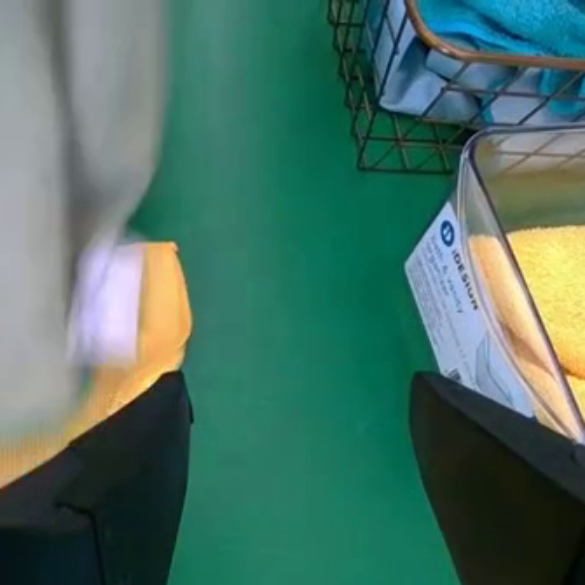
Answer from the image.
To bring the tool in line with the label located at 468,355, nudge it right.
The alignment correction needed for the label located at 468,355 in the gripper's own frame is 97 mm to the right and 58 mm down.
